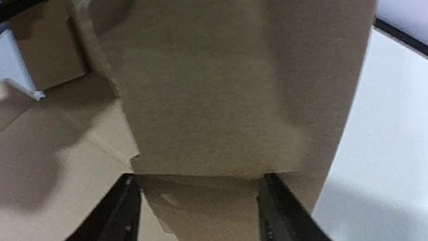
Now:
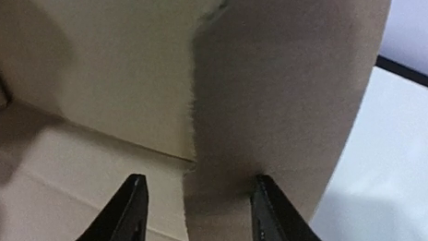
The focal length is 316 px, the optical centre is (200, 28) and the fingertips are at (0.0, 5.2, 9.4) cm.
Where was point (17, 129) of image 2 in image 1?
[90, 99]
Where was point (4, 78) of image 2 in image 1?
[85, 49]
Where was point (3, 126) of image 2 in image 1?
[77, 94]
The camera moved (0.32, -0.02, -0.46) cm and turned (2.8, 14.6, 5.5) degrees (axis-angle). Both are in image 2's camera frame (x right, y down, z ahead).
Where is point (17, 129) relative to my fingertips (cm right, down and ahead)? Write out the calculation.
In image 1: (90, 99)
Lens distortion: too large to triangulate
Depth ≈ 24.7 cm
Right of the camera ≈ -16.7 cm
Down from the camera ≈ 9.3 cm
Offset = (right, down, depth) - fingertips = (-16.7, 9.3, 24.7) - (0.0, 5.2, 9.4) = (-16.7, 4.1, 15.3) cm
Would the fingertips close on that exact spot? no
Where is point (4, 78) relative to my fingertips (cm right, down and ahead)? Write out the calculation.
In image 1: (85, 49)
Lens distortion: too large to triangulate
Depth ≈ 26.2 cm
Right of the camera ≈ -18.9 cm
Down from the camera ≈ 4.8 cm
Offset = (right, down, depth) - fingertips = (-18.9, 4.8, 26.2) - (0.0, 5.2, 9.4) = (-18.9, -0.4, 16.8) cm
Would the fingertips close on that exact spot? no
